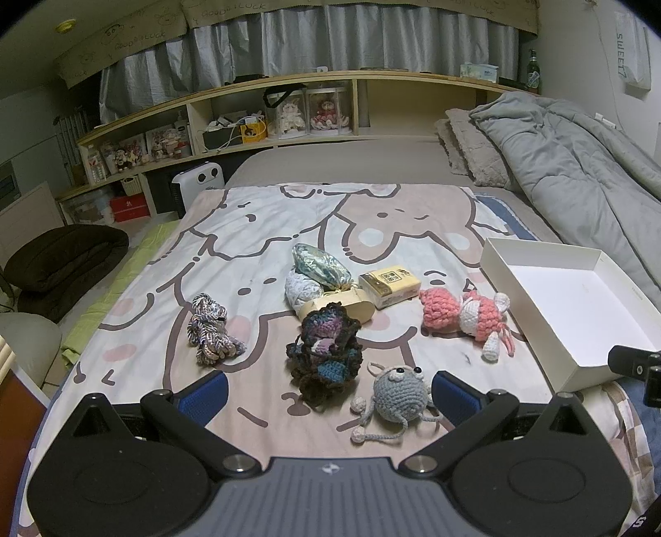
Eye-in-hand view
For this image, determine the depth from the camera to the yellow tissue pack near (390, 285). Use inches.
16.0 in
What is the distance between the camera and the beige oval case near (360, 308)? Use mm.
369 mm
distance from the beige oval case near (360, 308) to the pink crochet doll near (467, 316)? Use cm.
13.2 cm
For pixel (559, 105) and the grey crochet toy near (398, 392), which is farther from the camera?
pixel (559, 105)
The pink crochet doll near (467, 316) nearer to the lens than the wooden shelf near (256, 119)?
yes
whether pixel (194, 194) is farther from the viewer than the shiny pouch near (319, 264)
yes
